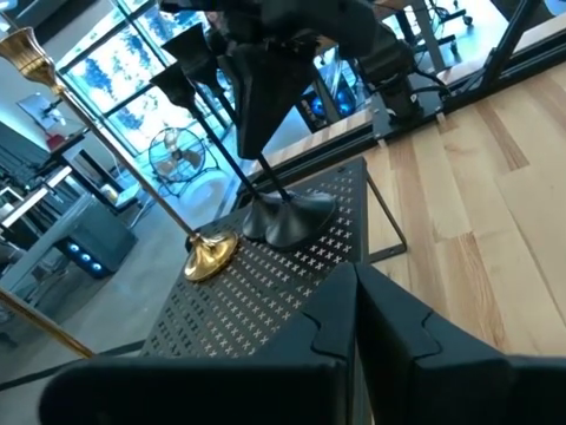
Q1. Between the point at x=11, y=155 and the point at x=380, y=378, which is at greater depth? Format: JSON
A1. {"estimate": "point at x=11, y=155"}

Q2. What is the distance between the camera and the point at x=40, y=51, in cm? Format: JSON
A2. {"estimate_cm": 30.8}

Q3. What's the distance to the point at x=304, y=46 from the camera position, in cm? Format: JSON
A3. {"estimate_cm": 25.3}

